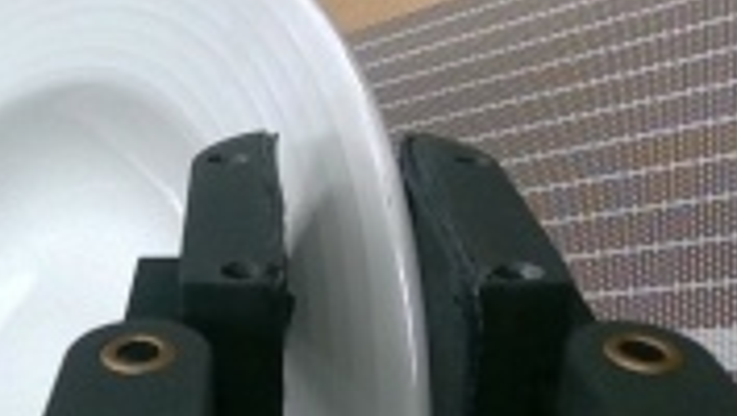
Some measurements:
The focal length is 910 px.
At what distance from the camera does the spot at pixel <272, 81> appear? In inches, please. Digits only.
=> 4.6
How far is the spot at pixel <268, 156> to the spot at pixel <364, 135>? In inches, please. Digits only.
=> 0.4
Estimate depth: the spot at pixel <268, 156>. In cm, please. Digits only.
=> 9.5
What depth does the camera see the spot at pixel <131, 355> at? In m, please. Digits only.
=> 0.068
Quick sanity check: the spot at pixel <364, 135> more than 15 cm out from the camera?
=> No.
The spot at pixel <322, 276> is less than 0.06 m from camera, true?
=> No.
